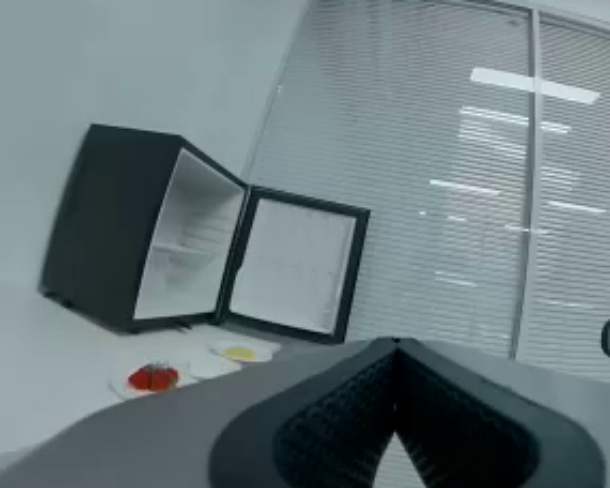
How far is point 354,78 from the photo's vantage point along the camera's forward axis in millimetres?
1222

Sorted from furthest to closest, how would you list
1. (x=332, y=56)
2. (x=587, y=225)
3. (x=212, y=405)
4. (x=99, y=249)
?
(x=332, y=56) → (x=587, y=225) → (x=99, y=249) → (x=212, y=405)

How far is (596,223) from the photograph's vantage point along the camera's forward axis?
35.36 inches

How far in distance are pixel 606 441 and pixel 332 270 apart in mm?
1032

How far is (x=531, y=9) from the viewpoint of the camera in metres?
1.010

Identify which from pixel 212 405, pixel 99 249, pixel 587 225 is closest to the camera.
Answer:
pixel 212 405

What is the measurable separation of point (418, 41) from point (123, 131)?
1.187 m

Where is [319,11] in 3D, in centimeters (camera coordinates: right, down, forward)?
(2.0, -110.2, 131.7)

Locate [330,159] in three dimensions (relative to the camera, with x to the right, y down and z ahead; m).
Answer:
(0.091, -0.319, 1.203)

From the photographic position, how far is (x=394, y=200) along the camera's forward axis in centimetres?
112.2

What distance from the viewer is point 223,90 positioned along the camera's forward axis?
1340 millimetres

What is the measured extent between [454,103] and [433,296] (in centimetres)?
75.8

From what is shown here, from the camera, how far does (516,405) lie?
0.068 m

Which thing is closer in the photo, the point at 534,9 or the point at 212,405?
the point at 212,405

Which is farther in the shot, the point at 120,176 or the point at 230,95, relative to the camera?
the point at 230,95

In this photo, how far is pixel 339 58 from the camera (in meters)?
1.254

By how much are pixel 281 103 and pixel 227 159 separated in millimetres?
318

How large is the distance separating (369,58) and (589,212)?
111.6 centimetres

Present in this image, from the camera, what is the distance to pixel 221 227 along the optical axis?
1.145m

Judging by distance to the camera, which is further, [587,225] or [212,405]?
[587,225]

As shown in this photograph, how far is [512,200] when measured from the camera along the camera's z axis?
39.63 inches

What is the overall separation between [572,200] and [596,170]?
182 mm

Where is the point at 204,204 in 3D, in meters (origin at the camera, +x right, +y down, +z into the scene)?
(-0.360, -0.133, 1.171)
